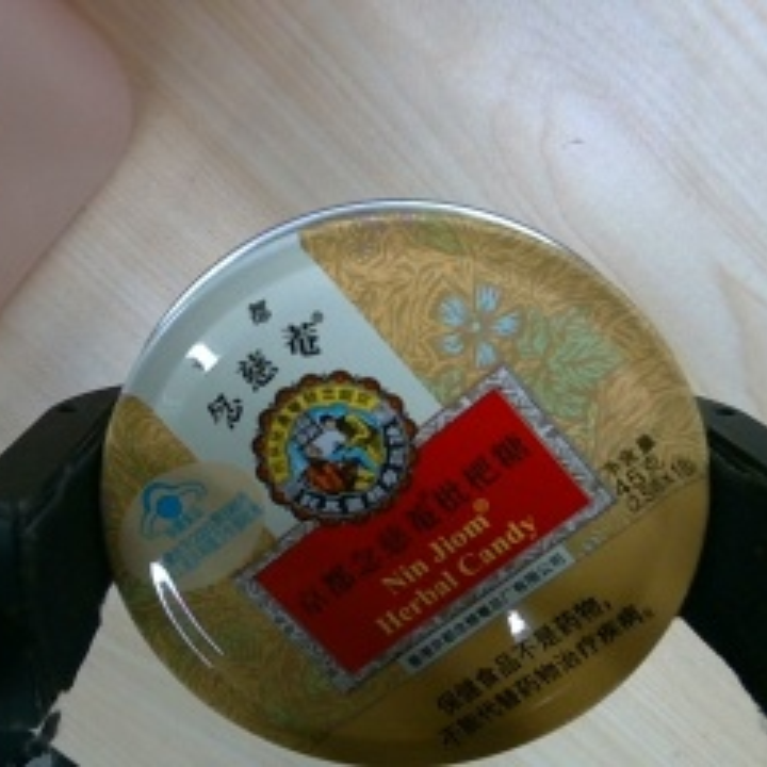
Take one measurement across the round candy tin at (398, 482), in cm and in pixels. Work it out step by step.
Actual size ≈ 6.1 cm
Edge pixels: (103, 482), (704, 482)
Apparent size = 704 - 103 = 601 px
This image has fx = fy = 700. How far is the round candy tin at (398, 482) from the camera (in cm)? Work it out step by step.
Distance from the camera = focal length * actual size / apparent size = 700 * 6.1 / 601 = 7.1 cm
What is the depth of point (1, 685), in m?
0.064
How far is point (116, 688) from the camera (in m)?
0.229
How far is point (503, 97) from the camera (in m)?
0.186
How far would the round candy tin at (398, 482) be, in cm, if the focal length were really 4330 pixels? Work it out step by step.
Distance from the camera = focal length * actual size / apparent size = 4330 * 6.1 / 601 = 43.9 cm
